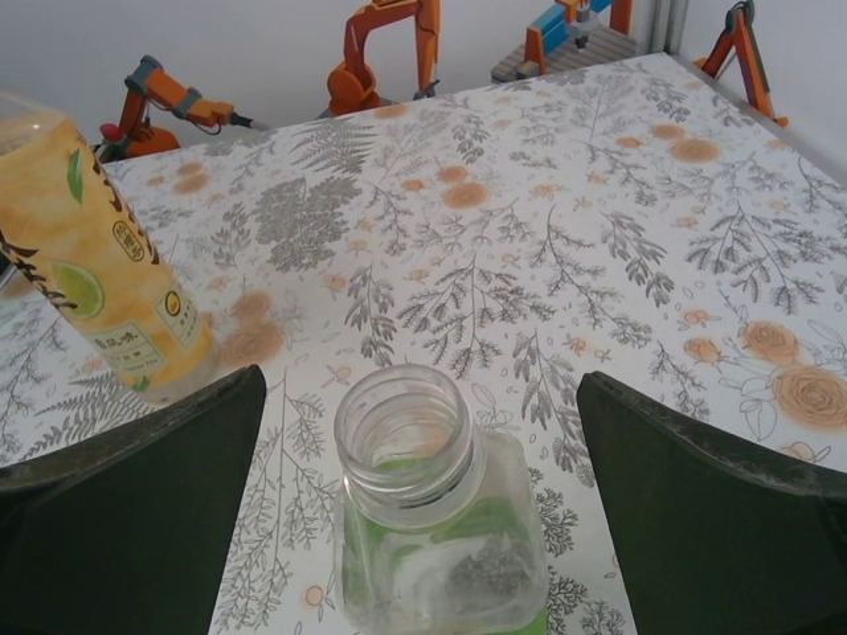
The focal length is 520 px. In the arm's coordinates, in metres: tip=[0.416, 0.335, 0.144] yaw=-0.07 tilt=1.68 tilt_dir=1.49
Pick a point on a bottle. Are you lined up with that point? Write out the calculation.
Bottle: pixel (72, 234)
Spot straight below the gripper: (458, 562)
Offset right in the picture: about -0.172 m
Offset up in the picture: about 0.110 m
Picture right, in the arm's axes = (cos(yaw), sin(yaw)) = (cos(-0.07), sin(-0.07)) = (0.998, -0.070)
Picture up, in the arm's axes = (-sin(yaw), cos(yaw)) = (0.070, 0.998)
Move = offset right * picture right + offset up * picture up = -0.172 * (0.998, -0.070) + 0.110 * (0.070, 0.998) = (-0.164, 0.122) m
New position = tip + move = (0.416, 0.335) + (-0.164, 0.122) = (0.252, 0.457) m
Distance to move = sqrt((-0.164)^2 + 0.122^2) = 0.204 m
Lined up (within 0.02 m)? 0.204 >= 0.02, so no
